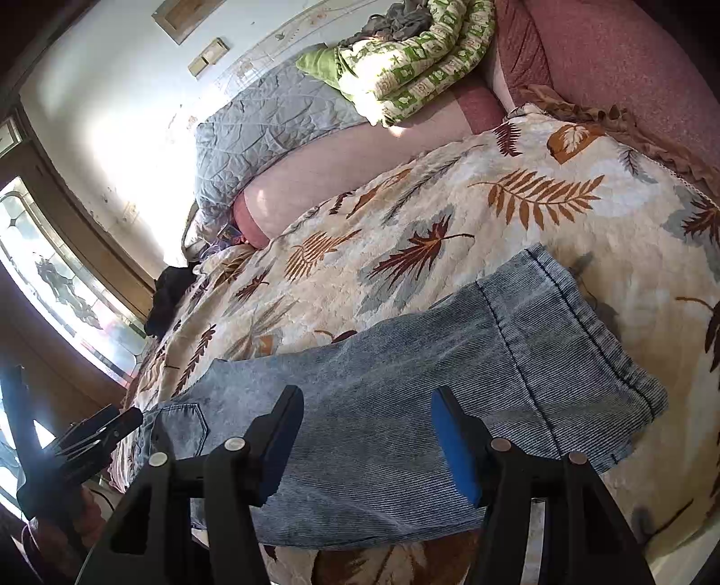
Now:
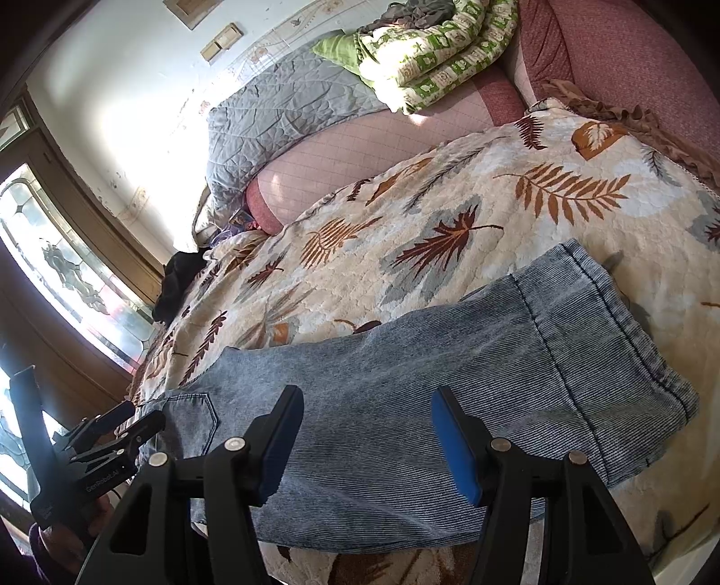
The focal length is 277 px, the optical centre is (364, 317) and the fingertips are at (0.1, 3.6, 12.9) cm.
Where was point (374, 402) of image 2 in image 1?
[347, 407]
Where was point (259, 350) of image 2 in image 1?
[245, 361]
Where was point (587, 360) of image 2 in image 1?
[549, 361]
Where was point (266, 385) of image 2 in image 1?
[251, 394]
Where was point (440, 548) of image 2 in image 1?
[411, 544]
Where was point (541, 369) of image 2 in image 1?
[503, 371]
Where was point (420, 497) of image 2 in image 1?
[386, 493]
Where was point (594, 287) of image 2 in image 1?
[556, 289]
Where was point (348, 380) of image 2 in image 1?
[325, 387]
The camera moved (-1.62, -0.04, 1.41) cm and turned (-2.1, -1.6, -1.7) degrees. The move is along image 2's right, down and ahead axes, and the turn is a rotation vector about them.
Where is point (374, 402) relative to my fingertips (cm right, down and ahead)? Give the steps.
Same point in image 1: (347, 407)
Lens distortion: small
Without the rotation = (347, 407) rotated by (2.1, 1.6, 1.7) degrees = (352, 395)
Parallax in x = 352 - 374 = -22 px
Pixels from centre = 352 - 364 = -12 px
Depth = (focal length * move right - pixels from centre * move ahead) / parallax = (277 * (-1.62) - (-12) * 1.41) / (-22) = (-448.74 - (-16.92)) / (-22) = -431.82 / (-22) = 19.6 cm
Right of the camera ~ 0.7 cm
Down from the camera ~ 6.3 cm
From the fingertips = (right, down, depth) - fingertips = (0.7, 6.3, 19.6) - (0.1, 3.6, 12.9) = (0.6, 2.7, 6.7) cm
Would the fingertips close on that exact spot? no
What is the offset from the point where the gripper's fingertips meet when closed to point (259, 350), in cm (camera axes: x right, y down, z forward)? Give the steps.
Same point in image 1: (245, 361)
Lens distortion: small
Without the rotation = (245, 361) rotated by (2.1, 1.6, 1.7) degrees = (254, 347)
Parallax in x = 254 - 259 = -5 px, too small to triangulate
Depth ~ 31.1 cm
Right of the camera ~ -12.5 cm
Down from the camera ~ 4.0 cm
From the fingertips = (right, down, depth) - fingertips = (-12.5, 4.0, 31.1) - (0.1, 3.6, 12.9) = (-12.6, 0.4, 18.2) cm
Would the fingertips close on that exact spot? no
